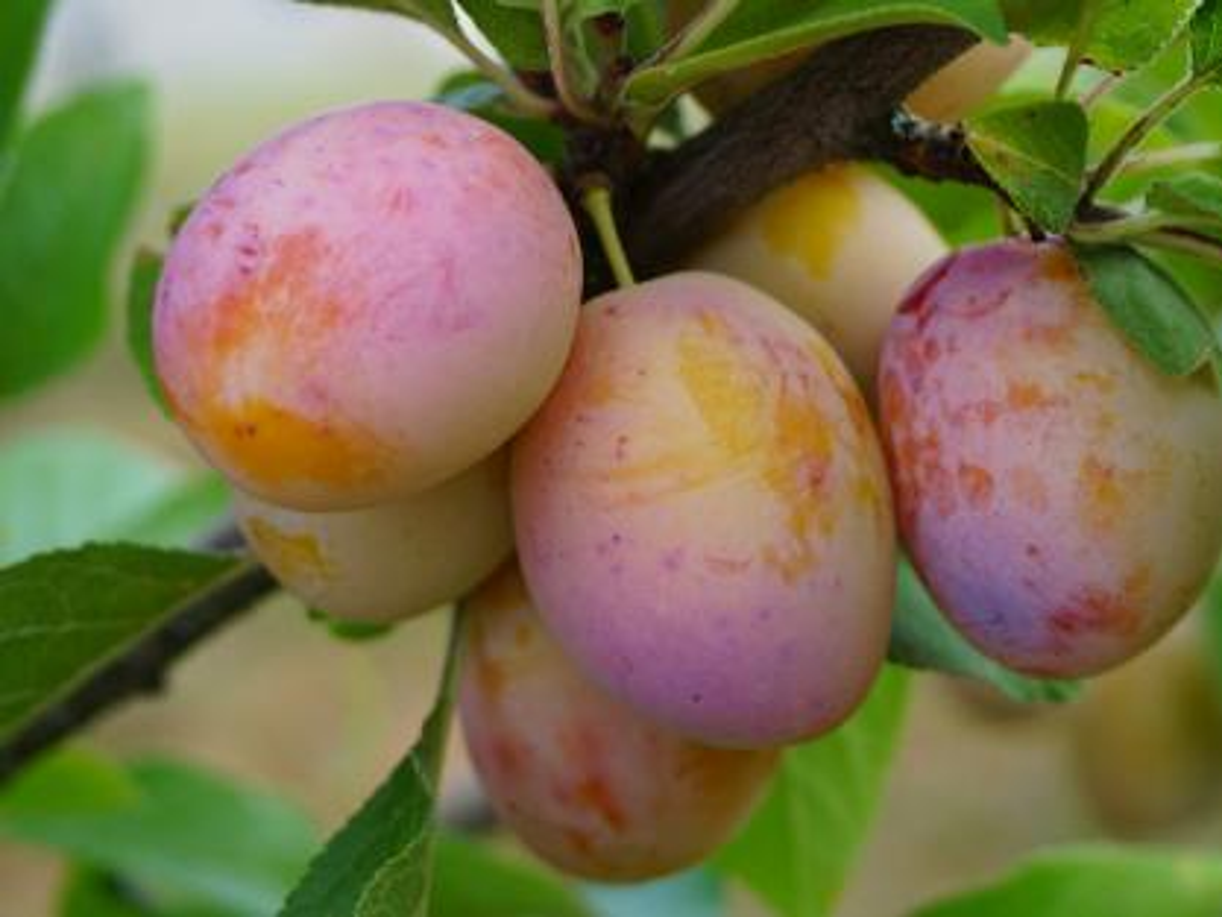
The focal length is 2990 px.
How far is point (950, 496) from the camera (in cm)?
31.8
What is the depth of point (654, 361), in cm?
31.4
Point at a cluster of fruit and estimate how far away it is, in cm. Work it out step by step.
Location: (672, 455)
Edge pixels: (162, 358), (1208, 561)
Size in pixels = √((1208 - 162)² + (561 - 358)²) = 1066 px
Actual size ≈ 11.2 cm
Depth = focal length · actual size / size in pixels = 2990 · 11.2 / 1066 = 31.4 cm
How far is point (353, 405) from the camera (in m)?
0.296
